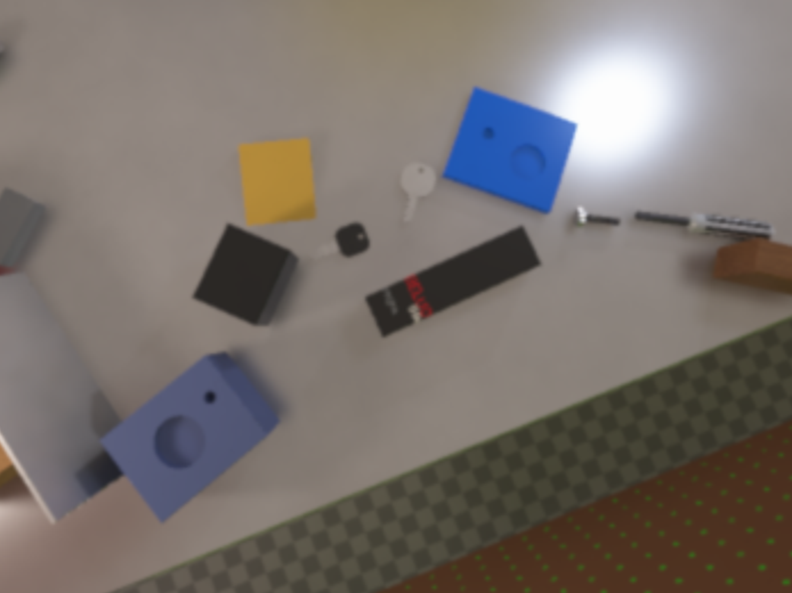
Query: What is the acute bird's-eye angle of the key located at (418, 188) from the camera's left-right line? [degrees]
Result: 73°
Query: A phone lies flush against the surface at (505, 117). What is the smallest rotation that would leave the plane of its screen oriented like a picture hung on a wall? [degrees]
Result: 90°
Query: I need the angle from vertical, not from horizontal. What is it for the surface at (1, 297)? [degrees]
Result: 24°
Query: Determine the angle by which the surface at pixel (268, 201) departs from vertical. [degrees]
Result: 81°
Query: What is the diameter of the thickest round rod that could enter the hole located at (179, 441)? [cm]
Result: 3.2 cm
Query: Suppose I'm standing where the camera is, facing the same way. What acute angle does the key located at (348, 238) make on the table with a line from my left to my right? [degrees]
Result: 21°
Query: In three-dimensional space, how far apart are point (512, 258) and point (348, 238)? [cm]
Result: 12.0 cm
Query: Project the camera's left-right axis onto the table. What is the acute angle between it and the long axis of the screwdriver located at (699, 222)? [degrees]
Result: 7°
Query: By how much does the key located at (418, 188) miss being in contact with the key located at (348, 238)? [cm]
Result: 2.9 cm
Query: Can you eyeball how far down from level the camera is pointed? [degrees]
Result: 86°
